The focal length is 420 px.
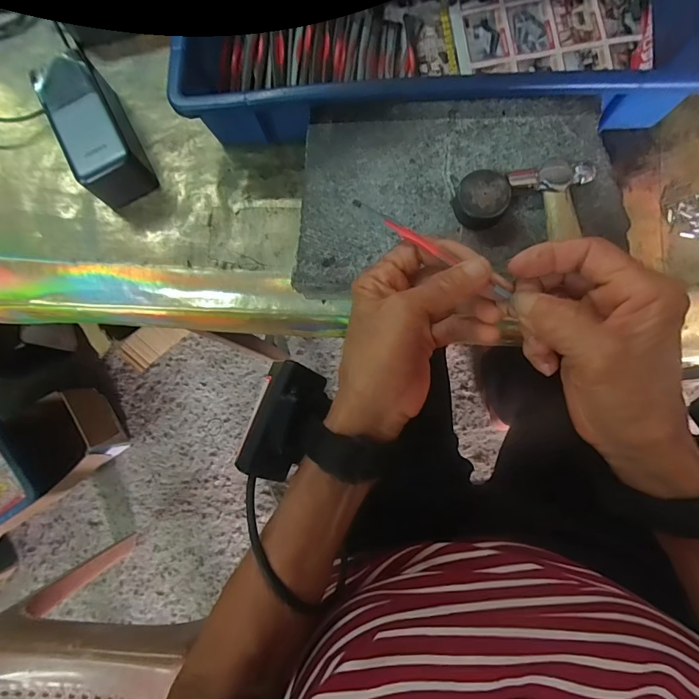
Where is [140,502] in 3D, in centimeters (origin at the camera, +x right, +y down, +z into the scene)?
(-45.0, 33.0, 90.4)

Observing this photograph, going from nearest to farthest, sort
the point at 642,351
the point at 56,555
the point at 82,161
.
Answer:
the point at 642,351, the point at 82,161, the point at 56,555

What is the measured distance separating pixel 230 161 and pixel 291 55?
0.108m

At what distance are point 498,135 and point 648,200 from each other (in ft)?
0.504

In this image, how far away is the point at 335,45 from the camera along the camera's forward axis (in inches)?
14.96

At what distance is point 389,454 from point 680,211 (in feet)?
1.089

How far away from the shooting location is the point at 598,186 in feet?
1.026

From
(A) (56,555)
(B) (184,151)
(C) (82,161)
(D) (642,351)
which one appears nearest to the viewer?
(D) (642,351)

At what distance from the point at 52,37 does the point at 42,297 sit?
27.1 cm

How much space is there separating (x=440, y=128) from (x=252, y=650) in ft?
1.227

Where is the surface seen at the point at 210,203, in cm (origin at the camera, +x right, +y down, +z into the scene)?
(-13.2, -13.9, 39.8)

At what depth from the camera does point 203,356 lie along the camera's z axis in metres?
0.929

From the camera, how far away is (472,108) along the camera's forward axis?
0.329 metres

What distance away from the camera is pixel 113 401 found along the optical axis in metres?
0.965

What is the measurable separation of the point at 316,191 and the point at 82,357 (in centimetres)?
85.0

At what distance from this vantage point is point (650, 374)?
0.621 ft

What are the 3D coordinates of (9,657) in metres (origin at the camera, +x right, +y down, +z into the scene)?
(-0.390, 0.353, 0.480)

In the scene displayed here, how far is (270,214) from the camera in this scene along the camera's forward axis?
0.393 metres

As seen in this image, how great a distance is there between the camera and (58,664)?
1.576 ft

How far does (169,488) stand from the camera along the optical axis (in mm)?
894

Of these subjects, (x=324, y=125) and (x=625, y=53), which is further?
(x=625, y=53)

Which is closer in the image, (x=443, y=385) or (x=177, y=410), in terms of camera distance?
(x=443, y=385)
